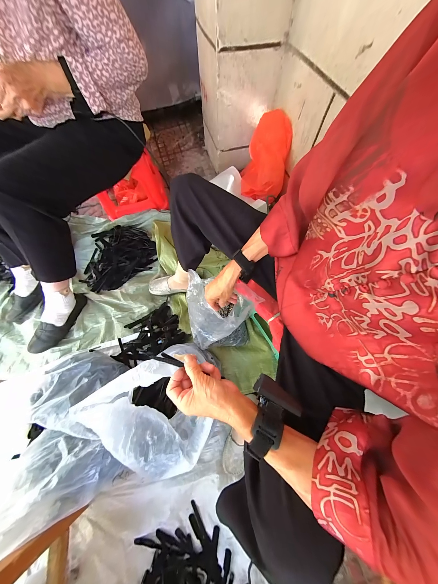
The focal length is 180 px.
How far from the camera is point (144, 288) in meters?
0.755

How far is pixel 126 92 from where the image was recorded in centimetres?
50.9

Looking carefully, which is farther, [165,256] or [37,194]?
[165,256]

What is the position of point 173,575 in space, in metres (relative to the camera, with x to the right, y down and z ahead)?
(-0.114, 0.718, 0.467)

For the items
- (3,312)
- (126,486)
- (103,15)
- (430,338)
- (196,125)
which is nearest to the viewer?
(430,338)

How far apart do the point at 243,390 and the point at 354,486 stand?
41.8cm

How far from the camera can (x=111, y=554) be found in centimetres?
48.5

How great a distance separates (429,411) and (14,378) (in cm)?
106.3

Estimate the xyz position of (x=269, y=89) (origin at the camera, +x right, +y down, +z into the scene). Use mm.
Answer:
(185, -748, 680)

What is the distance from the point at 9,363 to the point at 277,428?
962mm

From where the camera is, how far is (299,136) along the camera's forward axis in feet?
2.121

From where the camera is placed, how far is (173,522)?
19.88 inches

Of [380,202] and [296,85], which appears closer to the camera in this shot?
[380,202]

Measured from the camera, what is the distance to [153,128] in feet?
3.559

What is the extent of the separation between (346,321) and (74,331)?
0.869 meters

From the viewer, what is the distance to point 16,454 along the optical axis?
517 mm

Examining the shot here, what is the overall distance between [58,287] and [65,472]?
0.513m

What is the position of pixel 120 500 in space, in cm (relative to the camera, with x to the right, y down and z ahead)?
(-28.2, 59.8, 52.8)

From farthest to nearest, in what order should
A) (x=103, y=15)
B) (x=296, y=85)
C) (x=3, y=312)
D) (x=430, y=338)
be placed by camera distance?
(x=3, y=312) > (x=296, y=85) > (x=103, y=15) > (x=430, y=338)

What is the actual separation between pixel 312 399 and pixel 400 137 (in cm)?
34.5

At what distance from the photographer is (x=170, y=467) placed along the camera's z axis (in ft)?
1.445

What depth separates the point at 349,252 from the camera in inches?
8.42
